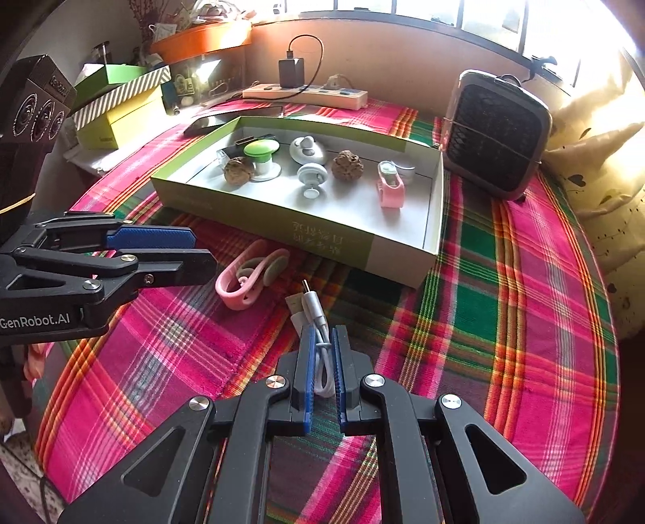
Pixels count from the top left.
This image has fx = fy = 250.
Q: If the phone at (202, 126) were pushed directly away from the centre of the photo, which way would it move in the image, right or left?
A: Left
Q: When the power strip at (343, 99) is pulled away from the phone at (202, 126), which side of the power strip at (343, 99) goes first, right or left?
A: Right
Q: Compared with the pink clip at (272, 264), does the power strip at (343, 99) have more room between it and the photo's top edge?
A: No
